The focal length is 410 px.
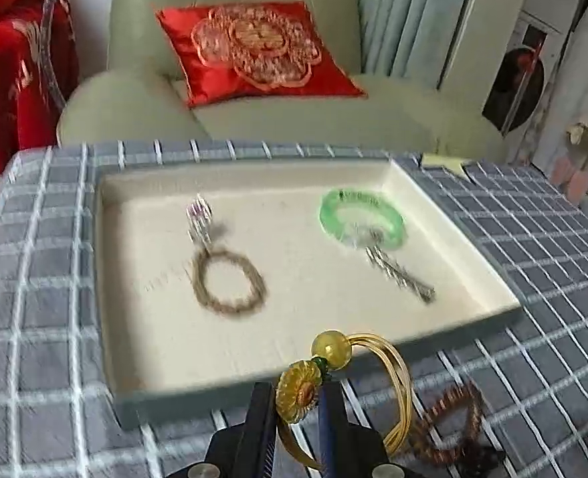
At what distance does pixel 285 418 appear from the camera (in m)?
0.115

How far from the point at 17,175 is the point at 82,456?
293 mm

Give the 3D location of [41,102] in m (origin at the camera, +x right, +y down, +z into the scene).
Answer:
(-0.479, -0.277, 0.657)

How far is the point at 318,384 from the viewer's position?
12.3cm

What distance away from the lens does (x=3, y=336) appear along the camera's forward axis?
0.205 metres

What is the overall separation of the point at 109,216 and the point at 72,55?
4.160ft

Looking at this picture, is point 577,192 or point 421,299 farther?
point 577,192

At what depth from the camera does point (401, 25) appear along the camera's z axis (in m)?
1.188

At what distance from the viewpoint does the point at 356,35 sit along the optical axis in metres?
1.262

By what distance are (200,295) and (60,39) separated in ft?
3.939

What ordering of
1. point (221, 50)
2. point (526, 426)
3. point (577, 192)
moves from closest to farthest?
point (526, 426), point (221, 50), point (577, 192)

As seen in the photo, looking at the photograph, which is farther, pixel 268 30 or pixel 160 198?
pixel 268 30

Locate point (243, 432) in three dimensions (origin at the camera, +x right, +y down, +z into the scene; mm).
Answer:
(-13, 47, 93)

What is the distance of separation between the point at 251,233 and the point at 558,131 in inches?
98.92

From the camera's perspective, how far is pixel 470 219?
0.431 m

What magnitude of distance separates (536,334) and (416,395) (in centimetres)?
14.9

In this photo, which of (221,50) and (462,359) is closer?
(462,359)

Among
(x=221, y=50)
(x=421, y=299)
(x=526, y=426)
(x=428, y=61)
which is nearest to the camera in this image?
(x=526, y=426)

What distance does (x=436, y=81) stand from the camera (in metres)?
1.237

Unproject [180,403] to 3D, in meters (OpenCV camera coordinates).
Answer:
(-0.055, 0.078, 0.183)

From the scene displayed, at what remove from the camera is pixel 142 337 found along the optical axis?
0.760 ft

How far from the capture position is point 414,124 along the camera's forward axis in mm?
883

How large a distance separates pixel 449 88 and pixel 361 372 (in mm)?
1284
